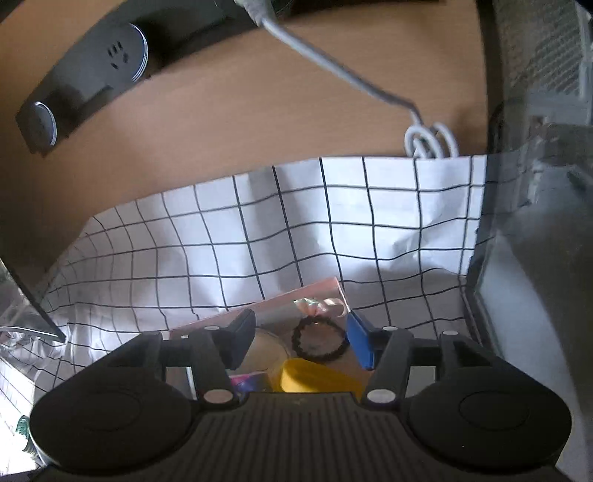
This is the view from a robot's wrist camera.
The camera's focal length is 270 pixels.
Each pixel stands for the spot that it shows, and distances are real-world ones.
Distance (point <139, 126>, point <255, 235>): 166 mm
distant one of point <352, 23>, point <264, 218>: point <264, 218>
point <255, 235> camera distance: 274 mm
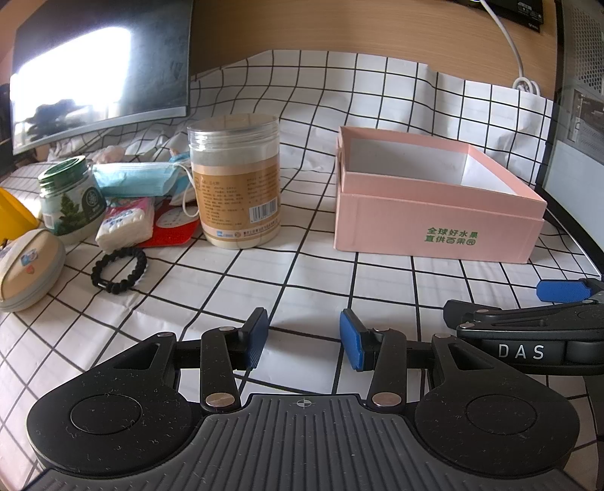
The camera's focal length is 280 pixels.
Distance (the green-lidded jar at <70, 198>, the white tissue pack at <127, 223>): 87 mm
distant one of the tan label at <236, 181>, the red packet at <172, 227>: the red packet
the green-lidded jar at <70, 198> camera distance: 201 mm
